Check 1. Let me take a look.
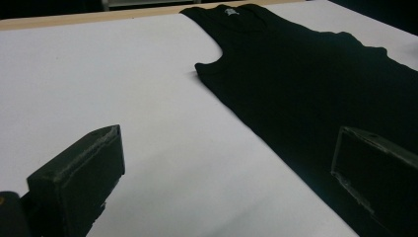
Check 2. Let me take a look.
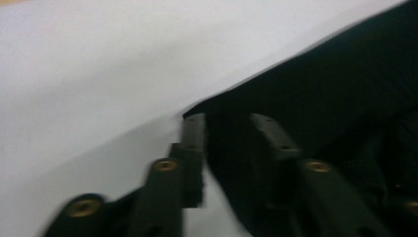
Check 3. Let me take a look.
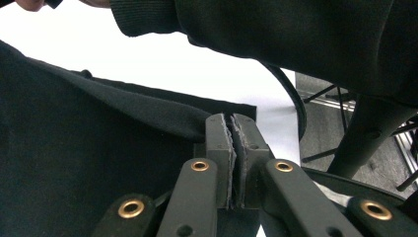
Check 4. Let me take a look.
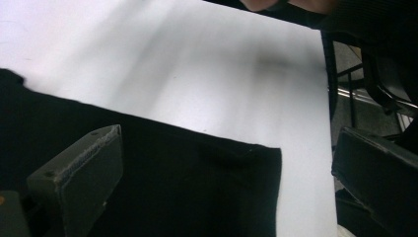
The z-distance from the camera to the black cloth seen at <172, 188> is 0.16 metres.
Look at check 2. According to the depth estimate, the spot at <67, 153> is 0.12 metres from the camera.
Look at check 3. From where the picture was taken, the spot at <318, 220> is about 0.05 metres away.
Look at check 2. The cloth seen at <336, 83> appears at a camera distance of 0.17 metres.
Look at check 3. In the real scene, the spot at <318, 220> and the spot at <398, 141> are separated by 1.52 metres, point to point.
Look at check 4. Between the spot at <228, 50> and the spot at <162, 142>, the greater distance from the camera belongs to the spot at <228, 50>.
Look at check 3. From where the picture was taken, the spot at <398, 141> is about 1.17 metres away.
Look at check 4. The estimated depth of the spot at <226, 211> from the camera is 0.16 metres.
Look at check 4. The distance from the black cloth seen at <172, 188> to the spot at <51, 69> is 0.17 metres.
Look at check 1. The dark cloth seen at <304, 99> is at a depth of 0.27 metres.
